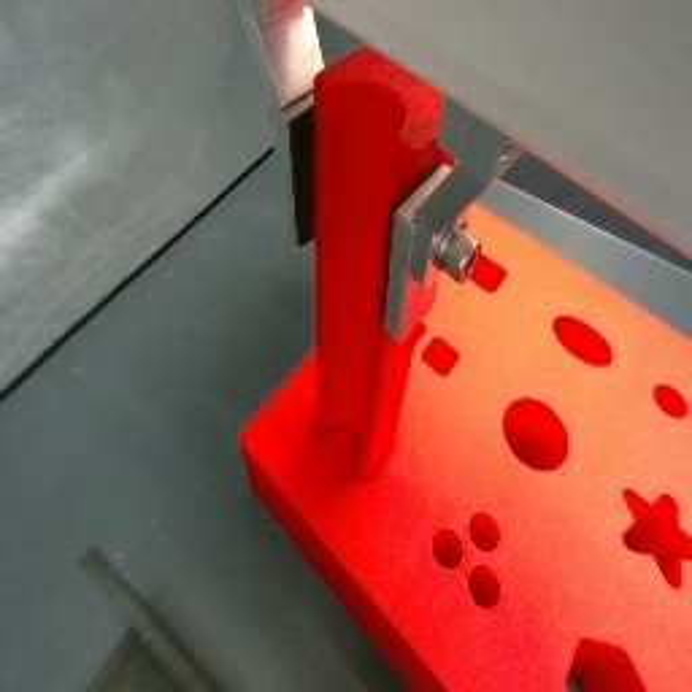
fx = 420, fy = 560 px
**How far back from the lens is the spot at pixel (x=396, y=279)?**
~13.0 cm

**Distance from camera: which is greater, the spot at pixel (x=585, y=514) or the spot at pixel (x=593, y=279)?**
the spot at pixel (x=593, y=279)

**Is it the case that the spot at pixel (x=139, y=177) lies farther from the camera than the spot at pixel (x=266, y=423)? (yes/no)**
yes

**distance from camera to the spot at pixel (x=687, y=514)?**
~21.3 cm

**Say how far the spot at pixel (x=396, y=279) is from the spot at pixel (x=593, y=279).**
~23.1 cm

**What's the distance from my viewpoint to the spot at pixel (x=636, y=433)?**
~23.5 cm

